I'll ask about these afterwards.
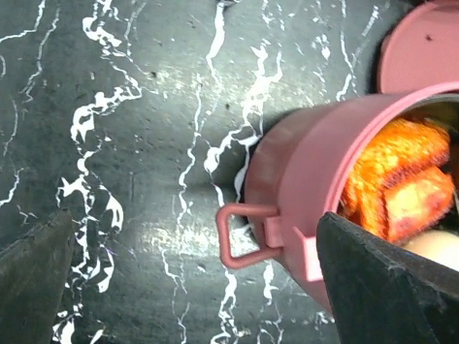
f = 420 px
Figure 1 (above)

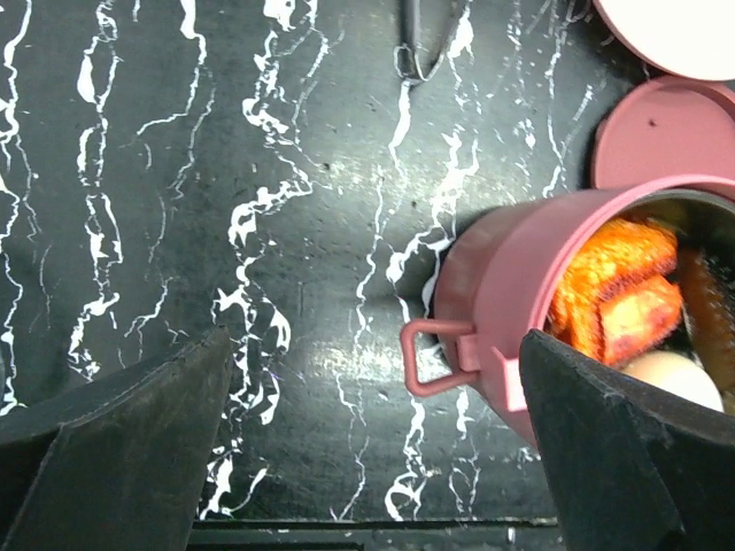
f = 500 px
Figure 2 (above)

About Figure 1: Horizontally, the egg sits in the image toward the right.
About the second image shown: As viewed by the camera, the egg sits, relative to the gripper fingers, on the right.
